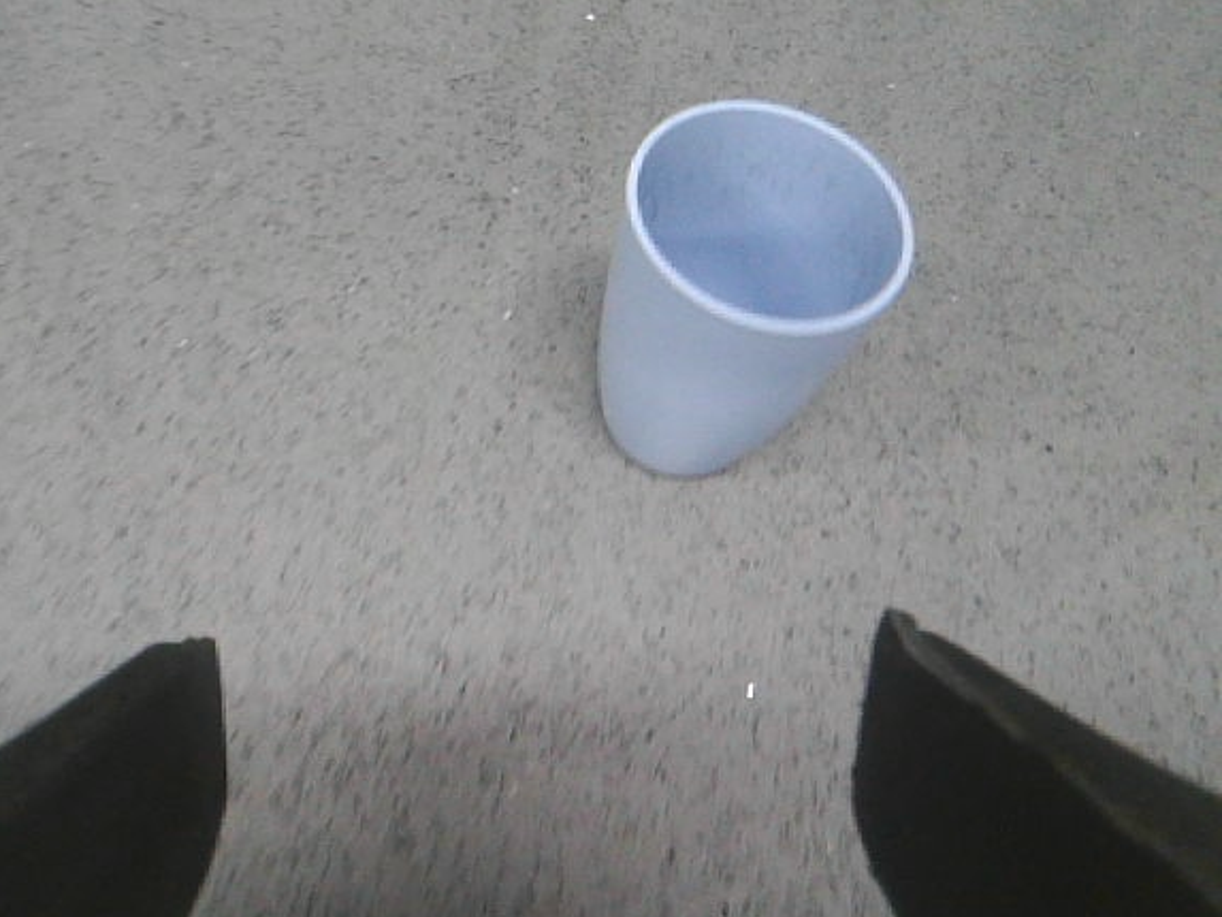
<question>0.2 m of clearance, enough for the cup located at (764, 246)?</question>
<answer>Yes.</answer>
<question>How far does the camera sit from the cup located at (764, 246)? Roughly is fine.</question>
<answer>13 in.</answer>
